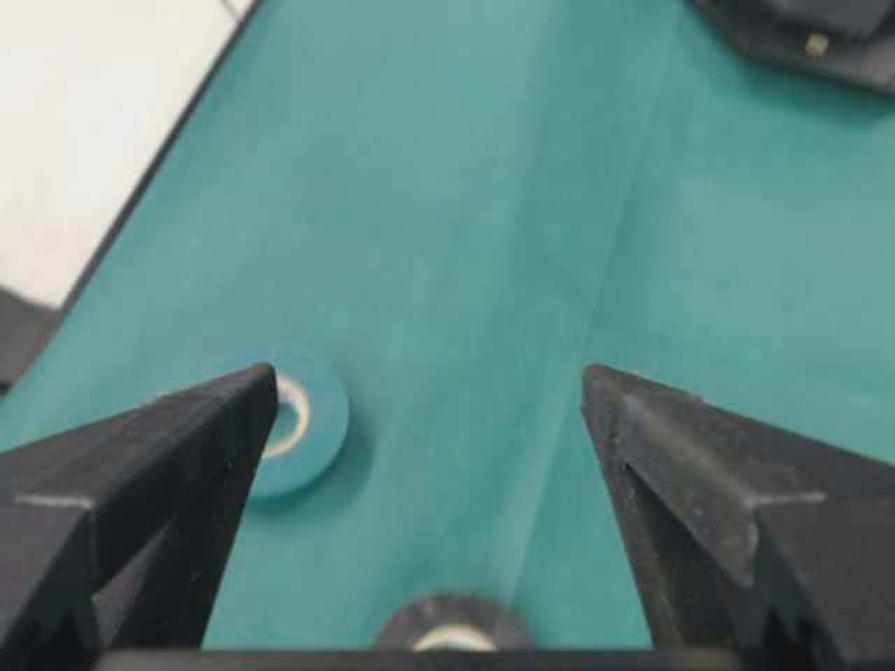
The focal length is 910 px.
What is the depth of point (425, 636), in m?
0.335
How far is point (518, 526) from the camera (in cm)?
37.3
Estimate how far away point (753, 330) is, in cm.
42.6
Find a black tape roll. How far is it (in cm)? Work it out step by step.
Location: (439, 621)
Edge pixels: (387, 623), (519, 621)
Size in pixels = √((519 − 387)² + (623 − 621)²) = 132 px
True size ≈ 4.9 cm
Depth = focal length × true size / size in pixels = 910 × 4.9 / 132 = 33.8 cm
